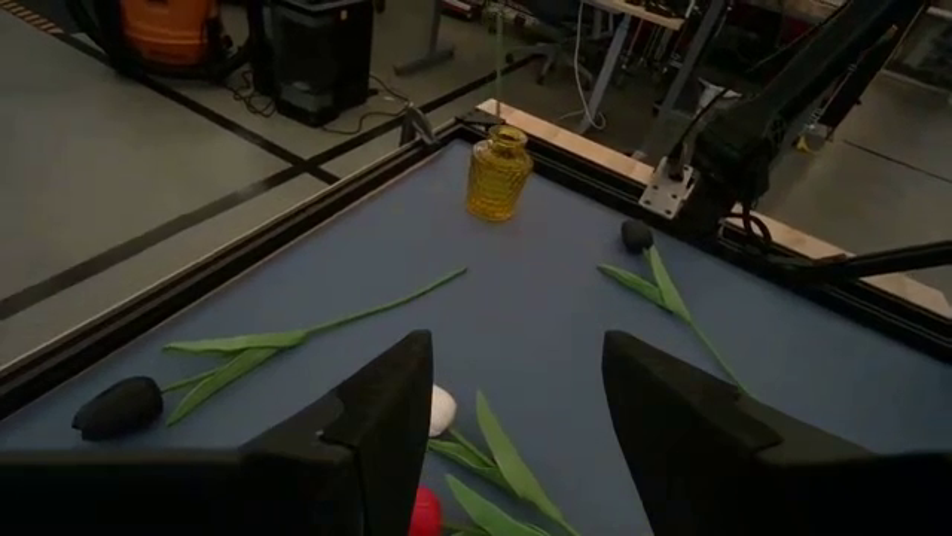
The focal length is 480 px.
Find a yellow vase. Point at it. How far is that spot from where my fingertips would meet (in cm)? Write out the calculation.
Where the fingertips would meet: pixel (523, 356), depth ≈ 11.0 cm
Yellow vase: pixel (499, 176), depth ≈ 55.1 cm
Forward = object depth - fingertip depth = 55.1 - 11.0 = 44.1 cm
Right of the fingertips ≈ 1.3 cm
Down from the fingertips ≈ -12.9 cm
Total distance = √(forward² + right² + down²) = √(44.1² + 1.3² + (-12.9)²) = 46.0 cm
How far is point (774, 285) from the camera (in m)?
0.61
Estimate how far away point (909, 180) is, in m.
3.41
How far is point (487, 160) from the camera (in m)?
0.55
